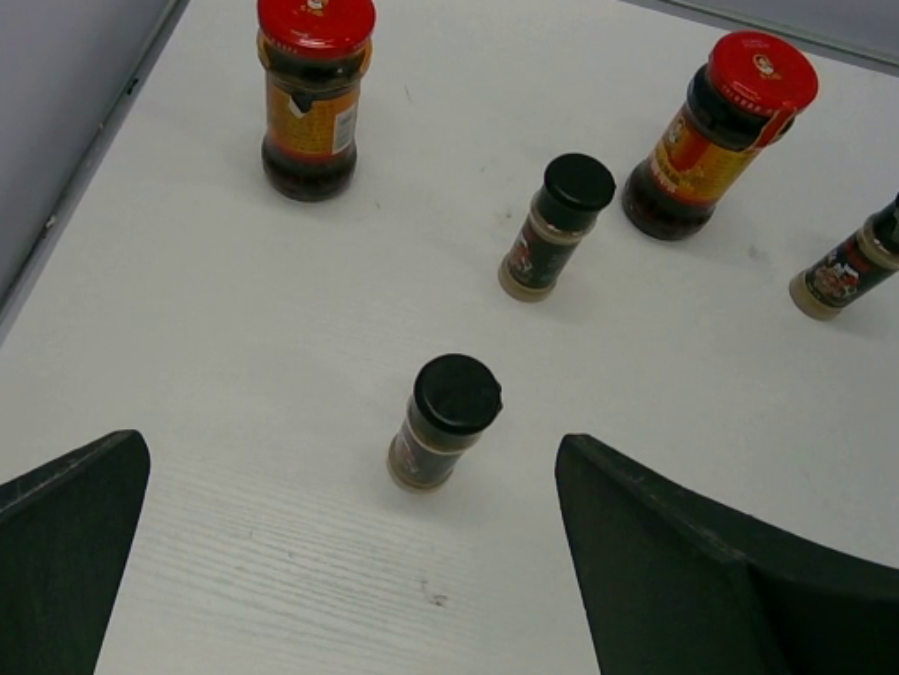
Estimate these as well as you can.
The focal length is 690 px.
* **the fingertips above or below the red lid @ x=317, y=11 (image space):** below
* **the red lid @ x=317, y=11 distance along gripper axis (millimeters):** 308
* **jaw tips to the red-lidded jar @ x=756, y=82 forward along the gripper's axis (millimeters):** 298
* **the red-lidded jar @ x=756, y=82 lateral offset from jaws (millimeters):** right 224
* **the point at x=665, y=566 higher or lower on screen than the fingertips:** lower
